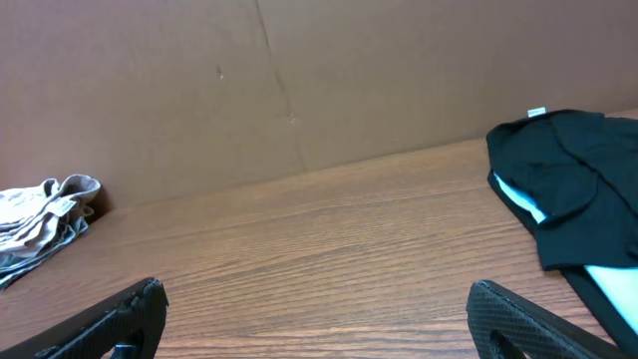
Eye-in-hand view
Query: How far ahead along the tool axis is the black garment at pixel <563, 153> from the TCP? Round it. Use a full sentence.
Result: The approach depth from the fingertips to the black garment at pixel <563, 153> is about 30 cm.
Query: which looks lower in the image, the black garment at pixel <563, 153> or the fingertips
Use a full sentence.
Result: The fingertips are lower in the image.
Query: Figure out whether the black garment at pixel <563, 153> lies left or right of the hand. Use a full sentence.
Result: Measured against the claw, the black garment at pixel <563, 153> lies right.
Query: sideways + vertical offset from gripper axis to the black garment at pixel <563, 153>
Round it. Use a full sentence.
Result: Aligning the claw with the black garment at pixel <563, 153> in the end effector's frame takes 30 cm right and 6 cm down.
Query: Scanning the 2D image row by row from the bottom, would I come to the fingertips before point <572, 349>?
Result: No.
